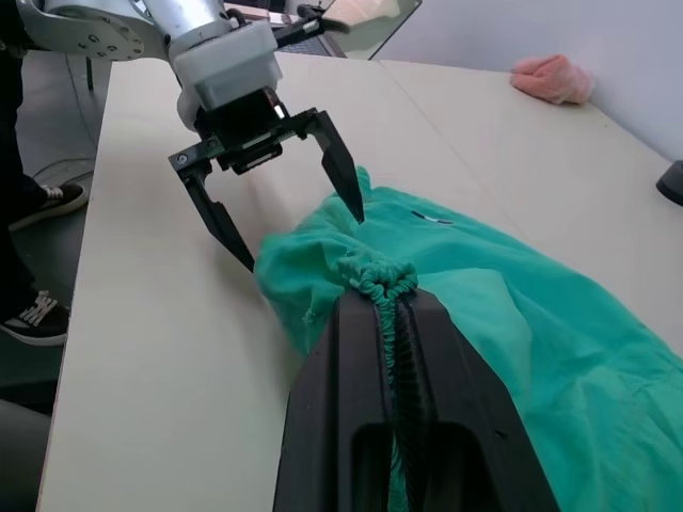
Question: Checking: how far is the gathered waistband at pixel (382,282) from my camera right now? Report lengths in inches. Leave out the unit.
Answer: 3.6

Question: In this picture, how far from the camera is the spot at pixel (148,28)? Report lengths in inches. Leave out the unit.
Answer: 10.2

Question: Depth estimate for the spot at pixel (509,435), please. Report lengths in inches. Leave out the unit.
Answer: 2.4

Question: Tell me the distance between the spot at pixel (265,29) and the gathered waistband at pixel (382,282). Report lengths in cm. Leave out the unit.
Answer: 17.6

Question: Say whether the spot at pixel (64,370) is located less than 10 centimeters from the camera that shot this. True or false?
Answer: false

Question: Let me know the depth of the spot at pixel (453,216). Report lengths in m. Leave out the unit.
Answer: 0.372

